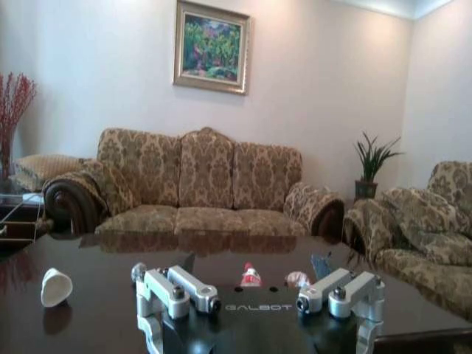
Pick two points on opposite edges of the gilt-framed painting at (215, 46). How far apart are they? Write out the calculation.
Physical size ≈ 79.7 cm
Opposite edges: (174, 45), (247, 48)
Apparent size = sqrt((247 - 174)^2 + (48 - 45)^2) = 73 px
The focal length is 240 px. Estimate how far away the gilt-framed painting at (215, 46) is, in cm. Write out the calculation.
Depth = focal length * physical size / apparent size = 240 * 79.7 / 73 = 262.0 cm
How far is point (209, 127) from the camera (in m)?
2.660
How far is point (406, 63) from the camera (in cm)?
320.6
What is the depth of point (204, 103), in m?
2.681
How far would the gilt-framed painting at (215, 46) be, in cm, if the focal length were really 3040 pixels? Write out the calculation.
Depth = focal length * physical size / apparent size = 3040 * 79.7 / 73 = 3319.0 cm
